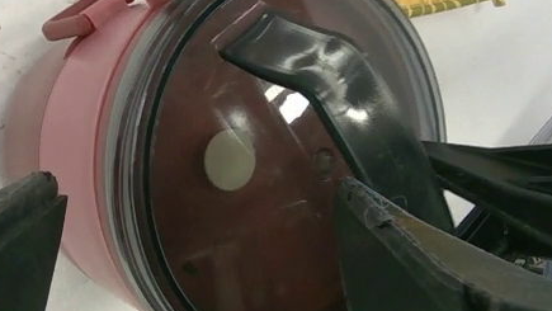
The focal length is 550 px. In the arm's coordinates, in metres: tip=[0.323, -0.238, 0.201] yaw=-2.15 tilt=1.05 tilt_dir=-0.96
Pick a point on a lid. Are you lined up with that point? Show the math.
Lid: at (244, 156)
Where the gripper would land if it went straight down: (159, 180)
Error right in the image ≈ 0.030 m
Error up in the image ≈ 0.008 m
Image right, in the arm's axes = (cos(yaw), sin(yaw)) = (cos(-2.15), sin(-2.15)) = (-0.547, -0.837)
Image up, in the arm's axes = (-sin(yaw), cos(yaw)) = (0.837, -0.547)
Move = error right · image right + error up · image up = 0.030 · (-0.547, -0.837) + 0.008 · (0.837, -0.547) = (-0.010, -0.029) m
Target = tip + move = (0.323, -0.238) + (-0.010, -0.029) = (0.313, -0.267) m
Length of the move = √((-0.010)² + (-0.029)²) = 0.031 m
Lined up (within 0.02 m)? 0.031 ≥ 0.02, so no
